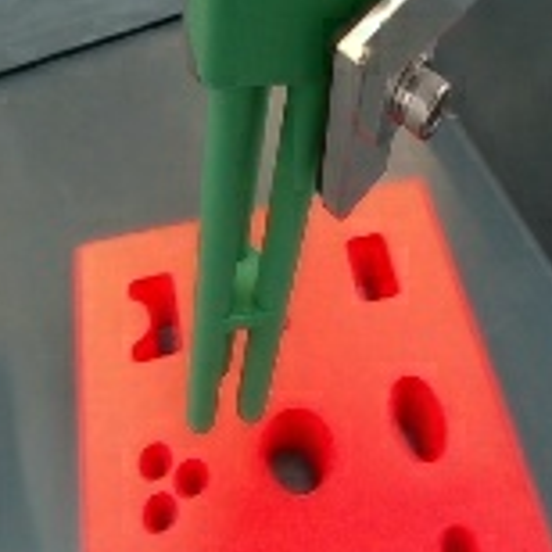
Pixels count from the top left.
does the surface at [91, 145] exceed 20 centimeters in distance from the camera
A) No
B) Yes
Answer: B
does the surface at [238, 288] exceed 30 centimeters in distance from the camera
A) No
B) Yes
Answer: A
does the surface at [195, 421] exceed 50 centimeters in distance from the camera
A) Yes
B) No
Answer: B
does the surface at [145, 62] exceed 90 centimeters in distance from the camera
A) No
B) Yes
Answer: A
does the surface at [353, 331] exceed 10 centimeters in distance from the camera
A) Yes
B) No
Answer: A
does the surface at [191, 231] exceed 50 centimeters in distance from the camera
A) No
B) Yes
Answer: A
